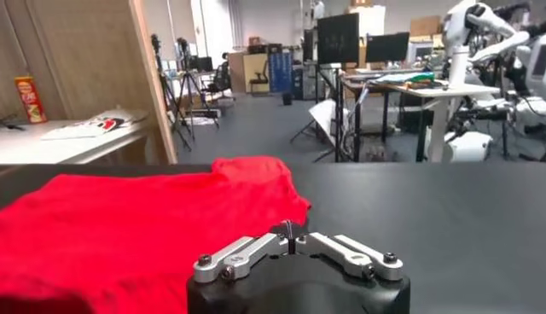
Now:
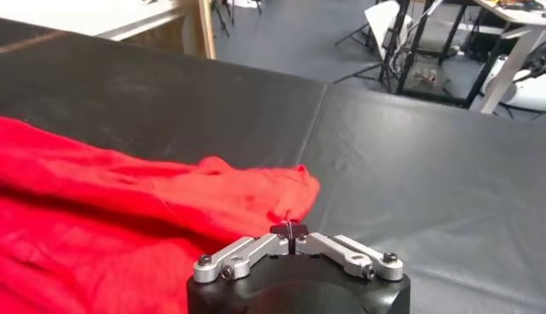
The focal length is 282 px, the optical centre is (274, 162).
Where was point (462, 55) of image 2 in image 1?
[399, 130]
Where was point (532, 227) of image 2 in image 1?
[508, 246]
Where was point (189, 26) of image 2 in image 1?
[151, 145]
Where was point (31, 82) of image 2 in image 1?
out of view
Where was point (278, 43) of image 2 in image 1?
[238, 149]
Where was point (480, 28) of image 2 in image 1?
[405, 108]
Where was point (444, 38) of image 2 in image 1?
[380, 121]
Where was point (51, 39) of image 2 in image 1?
[12, 171]
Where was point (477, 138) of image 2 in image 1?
[431, 182]
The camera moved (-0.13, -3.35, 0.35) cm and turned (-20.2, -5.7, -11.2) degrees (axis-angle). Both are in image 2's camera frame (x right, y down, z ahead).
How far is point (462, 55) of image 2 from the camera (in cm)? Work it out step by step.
Same point in image 1: (399, 130)
Lens distortion: small
Without the rotation = (399, 130) rotated by (20.2, 5.7, 11.2) degrees = (464, 50)
Disparity in y = 50 - 55 = -5 px, too small to triangulate
Depth by eye ≈ 303.6 cm
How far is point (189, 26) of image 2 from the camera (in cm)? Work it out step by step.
Same point in image 1: (151, 145)
Lens distortion: small
Without the rotation = (151, 145) rotated by (20.2, 5.7, 11.2) degrees = (189, 18)
Disparity in y = 18 - 26 = -8 px, too small to triangulate
Depth by eye ≈ 117.4 cm
